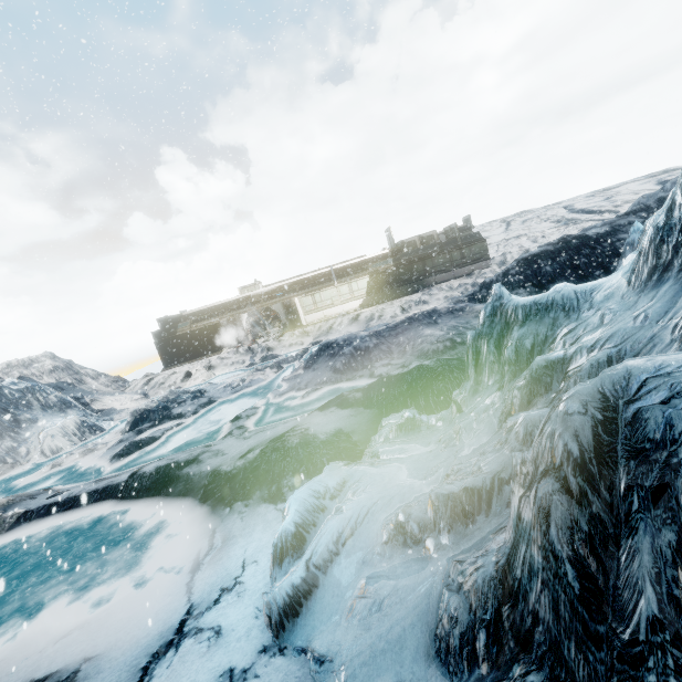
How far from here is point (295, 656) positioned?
439 cm

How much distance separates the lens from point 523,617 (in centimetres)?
252

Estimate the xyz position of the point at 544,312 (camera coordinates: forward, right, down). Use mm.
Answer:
(5402, 3125, -442)

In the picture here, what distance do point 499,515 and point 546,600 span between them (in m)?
1.63

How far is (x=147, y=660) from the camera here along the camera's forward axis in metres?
5.13

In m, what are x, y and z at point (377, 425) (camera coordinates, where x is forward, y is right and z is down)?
(9.71, 1.01, 2.30)

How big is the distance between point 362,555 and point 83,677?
14.6 ft

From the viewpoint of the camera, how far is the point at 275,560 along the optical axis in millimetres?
5851

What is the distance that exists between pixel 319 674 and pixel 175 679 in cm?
203

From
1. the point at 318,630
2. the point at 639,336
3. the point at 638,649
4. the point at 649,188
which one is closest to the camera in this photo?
the point at 638,649

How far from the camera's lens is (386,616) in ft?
13.2

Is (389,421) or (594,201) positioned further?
(594,201)

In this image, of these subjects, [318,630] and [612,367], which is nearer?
[612,367]

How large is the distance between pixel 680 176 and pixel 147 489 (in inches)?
527

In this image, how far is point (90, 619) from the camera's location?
21.5 ft

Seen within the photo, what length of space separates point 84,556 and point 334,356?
11719 millimetres

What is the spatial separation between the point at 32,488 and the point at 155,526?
34.6ft

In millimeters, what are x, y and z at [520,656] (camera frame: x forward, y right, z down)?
(2465, 1249, 2195)

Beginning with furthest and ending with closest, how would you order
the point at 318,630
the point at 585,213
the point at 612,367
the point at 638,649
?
the point at 585,213 > the point at 318,630 > the point at 612,367 > the point at 638,649

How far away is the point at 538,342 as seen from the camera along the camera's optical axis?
5.23m

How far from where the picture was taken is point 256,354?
29079 millimetres

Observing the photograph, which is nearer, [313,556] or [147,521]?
[313,556]

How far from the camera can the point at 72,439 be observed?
64.1ft
